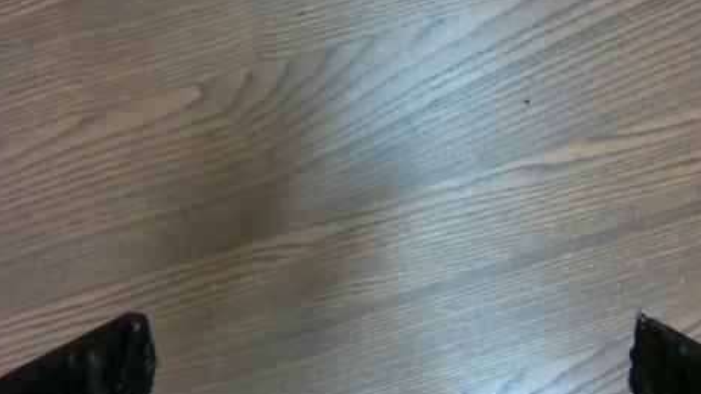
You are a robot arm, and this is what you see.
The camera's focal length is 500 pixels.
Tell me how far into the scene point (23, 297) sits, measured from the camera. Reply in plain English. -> The distance between the lens and point (23, 297) is 0.391 m.
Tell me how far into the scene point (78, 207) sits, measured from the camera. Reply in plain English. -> The distance between the lens and point (78, 207) is 0.382 m.
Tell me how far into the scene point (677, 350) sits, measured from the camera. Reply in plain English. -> The distance between the lens and point (677, 350) is 0.078 m.
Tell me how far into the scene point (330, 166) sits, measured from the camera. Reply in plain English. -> The distance between the lens and point (330, 166) is 0.373 m.
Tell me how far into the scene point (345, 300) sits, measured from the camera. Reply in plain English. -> The distance between the lens and point (345, 300) is 0.385 m.
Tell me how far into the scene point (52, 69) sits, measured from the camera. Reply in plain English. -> The distance between the lens and point (52, 69) is 0.371 m.
